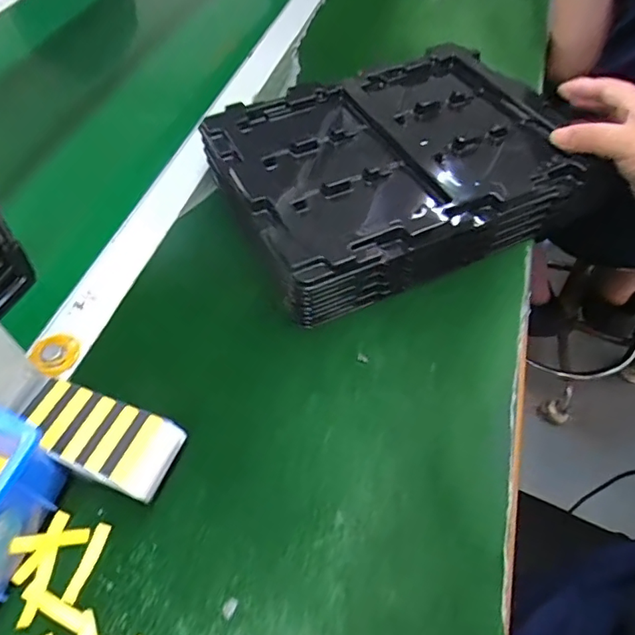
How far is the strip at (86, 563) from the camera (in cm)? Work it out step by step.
Edges: (106, 523), (67, 604)
Actual size ≈ 4.8 cm
Apparent size = sqrt((106 - 67)^2 + (604 - 523)^2) = 90 px
Focal length ≈ 520 px
Distance = focal length * actual size / apparent size = 520 * 4.8 / 90 = 27.7 cm
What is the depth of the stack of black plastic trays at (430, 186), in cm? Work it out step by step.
Edges: (251, 231), (571, 110)
Actual size ≈ 28.0 cm
Apparent size = sqrt((571 - 251)^2 + (231 - 110)^2) = 342 px
Distance = focal length * actual size / apparent size = 520 * 28.0 / 342 = 42.6 cm
